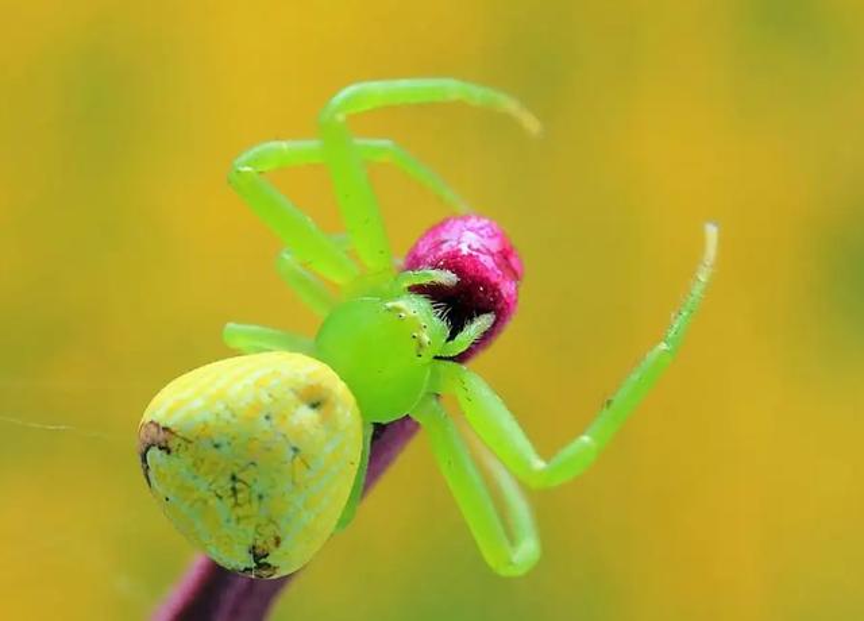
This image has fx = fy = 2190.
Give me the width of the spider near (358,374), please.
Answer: 11 millimetres
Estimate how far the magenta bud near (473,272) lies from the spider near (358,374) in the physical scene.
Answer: 5 millimetres
